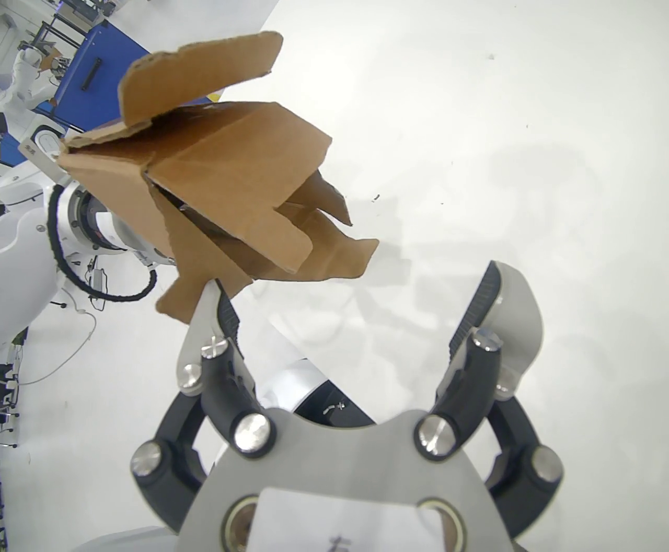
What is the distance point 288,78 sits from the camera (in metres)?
0.440

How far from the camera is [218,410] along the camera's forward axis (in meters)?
0.065

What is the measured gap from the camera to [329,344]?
0.288 meters

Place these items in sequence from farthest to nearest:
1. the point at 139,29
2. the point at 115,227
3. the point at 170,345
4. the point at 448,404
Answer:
the point at 139,29, the point at 170,345, the point at 115,227, the point at 448,404

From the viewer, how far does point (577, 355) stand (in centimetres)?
19.1

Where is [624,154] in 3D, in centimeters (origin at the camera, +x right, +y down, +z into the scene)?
(24.1, -9.3, 20.3)

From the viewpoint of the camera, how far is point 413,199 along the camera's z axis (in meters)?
0.282

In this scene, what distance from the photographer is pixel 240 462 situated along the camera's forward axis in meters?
0.054

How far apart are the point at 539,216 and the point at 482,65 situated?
0.194 m

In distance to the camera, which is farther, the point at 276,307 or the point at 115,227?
the point at 276,307

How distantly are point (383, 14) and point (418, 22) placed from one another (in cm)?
7.5

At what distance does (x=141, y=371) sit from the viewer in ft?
5.662

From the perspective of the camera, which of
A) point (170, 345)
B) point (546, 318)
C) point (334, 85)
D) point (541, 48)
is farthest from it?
point (170, 345)

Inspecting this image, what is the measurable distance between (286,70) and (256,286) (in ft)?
1.307

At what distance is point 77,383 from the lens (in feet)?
7.131

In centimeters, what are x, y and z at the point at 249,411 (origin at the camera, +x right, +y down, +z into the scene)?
(-2.5, 3.9, 6.5)

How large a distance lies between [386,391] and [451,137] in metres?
0.279

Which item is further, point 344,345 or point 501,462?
point 344,345

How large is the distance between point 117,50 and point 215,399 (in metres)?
1.473

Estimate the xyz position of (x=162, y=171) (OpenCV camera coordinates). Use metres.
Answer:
(-0.070, -0.036, 0.094)

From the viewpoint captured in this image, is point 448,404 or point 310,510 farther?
point 448,404

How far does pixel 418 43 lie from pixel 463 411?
430 millimetres

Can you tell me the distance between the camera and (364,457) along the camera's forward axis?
0.171 feet
